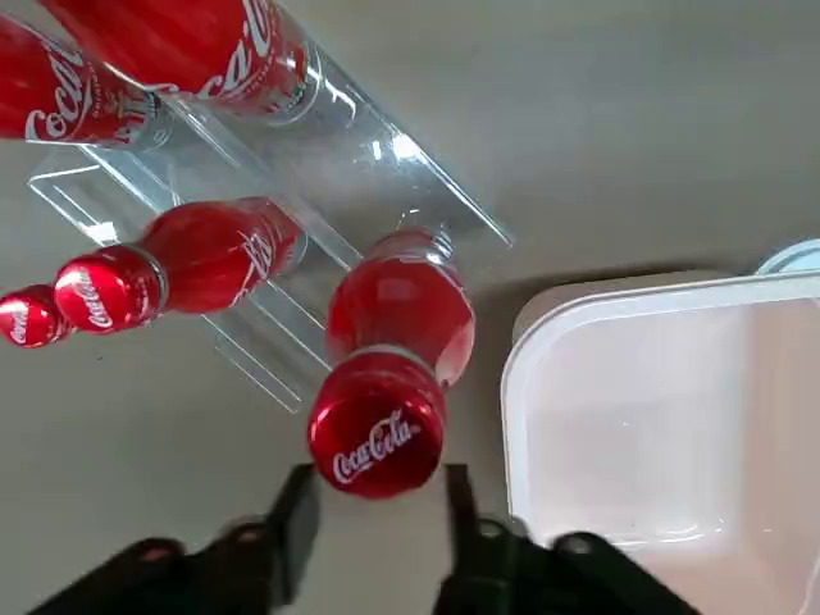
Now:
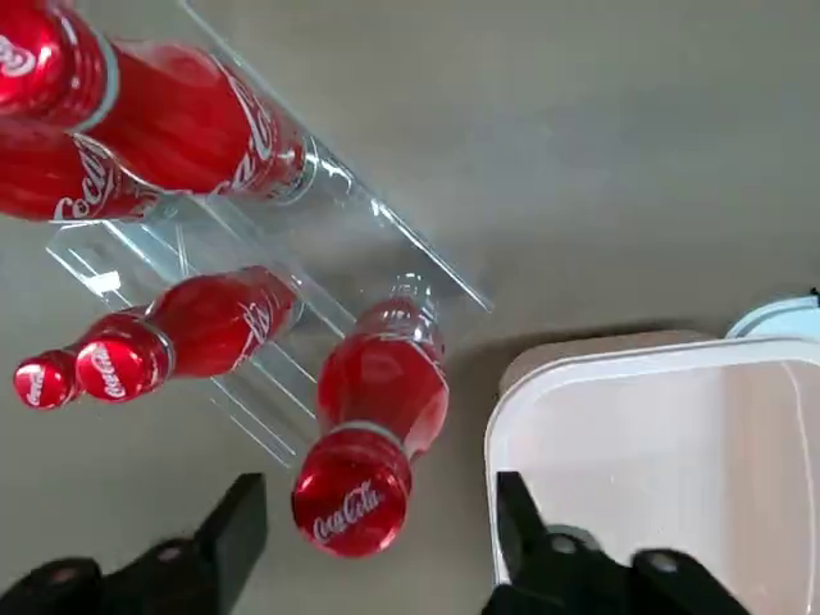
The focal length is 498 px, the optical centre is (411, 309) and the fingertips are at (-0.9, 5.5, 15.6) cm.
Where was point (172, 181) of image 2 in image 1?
[154, 73]
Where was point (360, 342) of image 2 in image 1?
[375, 266]
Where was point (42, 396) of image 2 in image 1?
[28, 334]
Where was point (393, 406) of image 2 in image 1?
[419, 329]
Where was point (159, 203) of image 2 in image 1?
[147, 126]
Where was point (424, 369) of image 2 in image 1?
[450, 293]
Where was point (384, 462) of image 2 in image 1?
[416, 388]
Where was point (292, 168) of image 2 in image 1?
[293, 77]
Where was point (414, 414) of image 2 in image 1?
[443, 338]
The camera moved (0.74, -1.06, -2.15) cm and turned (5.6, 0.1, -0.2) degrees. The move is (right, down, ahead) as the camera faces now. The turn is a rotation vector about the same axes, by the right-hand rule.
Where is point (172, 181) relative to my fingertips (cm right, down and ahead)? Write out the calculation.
Match in image 1: (154, 73)
Lens distortion: small
Without the rotation = (154, 73) rotated by (-5.6, -0.1, 0.2) degrees = (164, 129)
Shift in y = 129 − 181 = -52 px
Pixels from centre = 129 − 309 = -180 px
Depth = (focal length × move down − pixels from centre × move ahead) ÷ shift = (498 × (-1.06) − (-180) × (-2.15)) ÷ (-52) = (-527.88 − 387) ÷ (-52) = -914.88 ÷ (-52) = 17.6 cm
Right of the camera = (x − centre x) × depth ÷ focal length = (172 − 411) × 17.6 ÷ 498 = -8.4 cm
Down from the camera = (y − centre y) × depth ÷ focal length = (181 − 309) × 17.6 ÷ 498 = -4.5 cm
From the fingertips = (right, down, depth) − fingertips = (-8.4, -4.5, 17.6) − (-0.9, 5.5, 15.6) = (-7.5, -10.0, 2.0) cm
If I closed now, would that point be between the fingertips? no
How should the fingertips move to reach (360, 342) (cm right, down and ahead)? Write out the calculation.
Match in image 1: (375, 266)
Lens distortion: small
Without the rotation = (375, 266) rotated by (-5.6, -0.1, 0.2) degrees = (374, 315)
Shift in y = 315 − 342 = -27 px
Pixels from centre = 315 − 309 = 6 px
Depth = (focal length × move down − pixels from centre × move ahead) ÷ shift = (498 × (-1.06) − 6 × (-2.15)) ÷ (-27) = (-527.88 − (-12.9)) ÷ (-27) = -514.98 ÷ (-27) = 19.1 cm
Right of the camera = (x − centre x) × depth ÷ focal length = (360 − 411) × 19.1 ÷ 498 = -2.0 cm
Down from the camera = (y − centre y) × depth ÷ focal length = (342 − 309) × 19.1 ÷ 498 = 1.3 cm
From the fingertips = (right, down, depth) − fingertips = (-2.0, 1.3, 19.1) − (-0.9, 5.5, 15.6) = (-1.1, -4.2, 3.5) cm
If I closed now, would that point be between the fingertips? no
